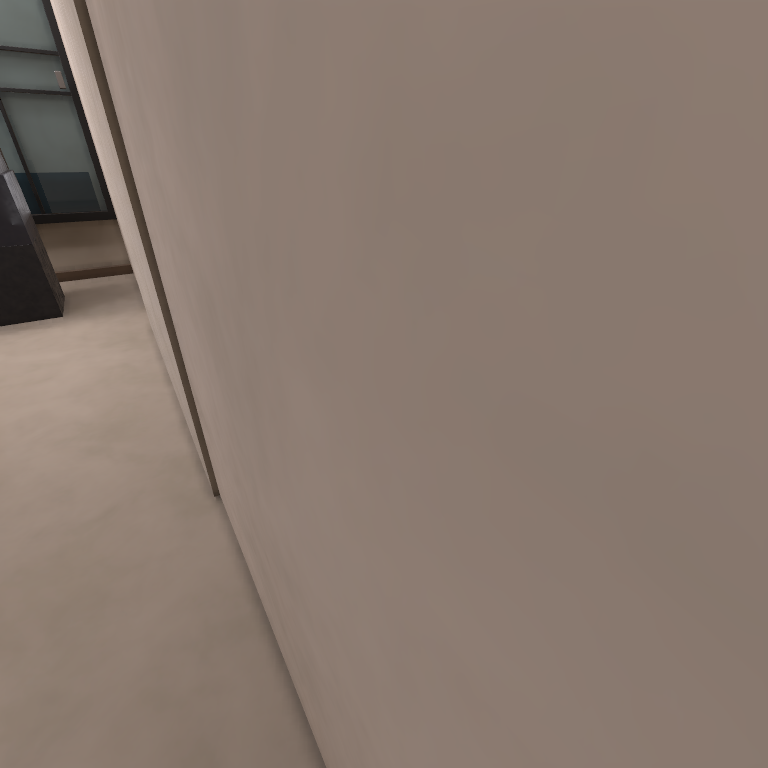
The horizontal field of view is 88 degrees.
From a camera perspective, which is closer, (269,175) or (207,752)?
(269,175)

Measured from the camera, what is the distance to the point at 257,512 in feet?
2.122

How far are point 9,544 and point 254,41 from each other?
1701 mm

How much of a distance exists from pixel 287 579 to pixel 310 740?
23.08 inches

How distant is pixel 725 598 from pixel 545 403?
0.049m

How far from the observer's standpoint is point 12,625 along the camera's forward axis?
3.463ft

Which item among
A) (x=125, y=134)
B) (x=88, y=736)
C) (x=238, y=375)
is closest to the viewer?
(x=238, y=375)

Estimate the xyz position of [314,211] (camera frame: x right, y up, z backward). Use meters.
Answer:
(-0.031, 0.076, -0.176)

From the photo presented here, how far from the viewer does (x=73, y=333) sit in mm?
2608

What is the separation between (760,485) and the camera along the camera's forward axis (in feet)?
0.213

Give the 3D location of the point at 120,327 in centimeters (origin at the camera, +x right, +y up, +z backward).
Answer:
(-179.3, 38.4, -270.6)

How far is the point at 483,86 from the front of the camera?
0.289 feet

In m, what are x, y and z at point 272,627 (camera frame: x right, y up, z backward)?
(-0.293, -0.639, -1.044)

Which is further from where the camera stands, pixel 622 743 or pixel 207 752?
pixel 207 752

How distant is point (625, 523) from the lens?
0.288ft

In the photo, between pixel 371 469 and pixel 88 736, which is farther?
pixel 88 736

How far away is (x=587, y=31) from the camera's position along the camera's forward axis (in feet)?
0.224

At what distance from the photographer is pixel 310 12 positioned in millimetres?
137

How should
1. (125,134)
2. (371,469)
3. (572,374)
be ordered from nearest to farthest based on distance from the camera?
(572,374), (371,469), (125,134)

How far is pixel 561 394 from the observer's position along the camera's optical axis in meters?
0.093

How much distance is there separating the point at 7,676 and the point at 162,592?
0.344 m

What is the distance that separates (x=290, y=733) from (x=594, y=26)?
118.4cm

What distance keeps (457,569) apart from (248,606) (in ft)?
3.860
